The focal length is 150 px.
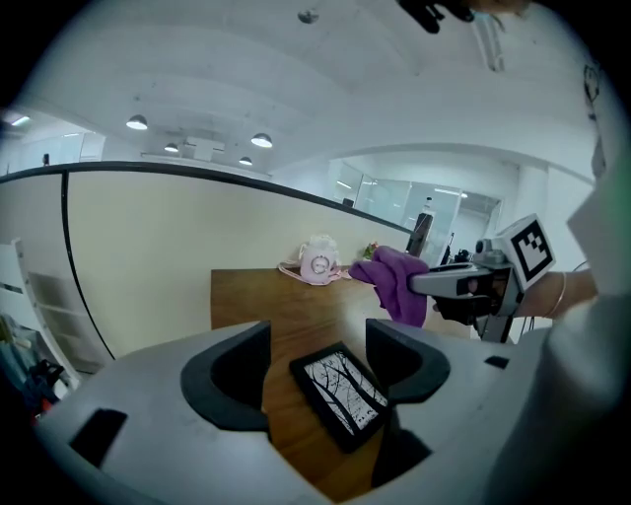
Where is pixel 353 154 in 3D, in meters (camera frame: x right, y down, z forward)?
(0.649, -1.739, 2.399)

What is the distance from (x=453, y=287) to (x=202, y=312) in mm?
629

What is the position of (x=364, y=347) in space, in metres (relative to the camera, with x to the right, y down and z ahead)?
(0.096, 0.205, 0.267)

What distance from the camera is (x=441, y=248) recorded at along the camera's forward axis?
2.926 meters

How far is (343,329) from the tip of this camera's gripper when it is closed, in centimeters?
24.4

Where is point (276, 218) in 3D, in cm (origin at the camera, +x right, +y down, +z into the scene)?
(-13.1, -9.8, 45.3)

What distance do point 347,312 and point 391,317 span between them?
0.678 feet

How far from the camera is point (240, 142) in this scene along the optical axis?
4.016 meters

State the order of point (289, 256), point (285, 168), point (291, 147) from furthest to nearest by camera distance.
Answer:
point (285, 168)
point (291, 147)
point (289, 256)

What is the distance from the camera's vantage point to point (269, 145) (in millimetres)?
2964

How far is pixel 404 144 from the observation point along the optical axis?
59.98 inches

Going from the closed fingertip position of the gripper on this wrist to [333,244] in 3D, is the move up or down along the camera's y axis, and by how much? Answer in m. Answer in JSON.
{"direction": "up", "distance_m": 0.070}

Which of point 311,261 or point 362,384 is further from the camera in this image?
point 311,261

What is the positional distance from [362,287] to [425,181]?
365.7cm

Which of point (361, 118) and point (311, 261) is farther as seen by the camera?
point (361, 118)

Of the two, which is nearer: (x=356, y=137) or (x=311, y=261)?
(x=311, y=261)

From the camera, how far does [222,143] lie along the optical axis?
3.844m

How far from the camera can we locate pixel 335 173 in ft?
10.618

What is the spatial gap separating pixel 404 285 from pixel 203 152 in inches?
241.69

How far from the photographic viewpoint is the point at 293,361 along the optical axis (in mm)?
199

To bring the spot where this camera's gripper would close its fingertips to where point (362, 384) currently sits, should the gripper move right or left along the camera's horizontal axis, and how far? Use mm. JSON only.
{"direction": "right", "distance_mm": 62}

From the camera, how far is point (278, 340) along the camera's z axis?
24.2 centimetres

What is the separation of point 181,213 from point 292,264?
0.384 metres

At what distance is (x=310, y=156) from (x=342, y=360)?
3871 mm

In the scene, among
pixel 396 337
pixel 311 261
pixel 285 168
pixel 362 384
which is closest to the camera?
pixel 396 337

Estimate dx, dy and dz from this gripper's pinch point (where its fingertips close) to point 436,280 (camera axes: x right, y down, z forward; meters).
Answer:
(0.135, -0.015, 0.039)

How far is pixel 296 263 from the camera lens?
21.57 inches
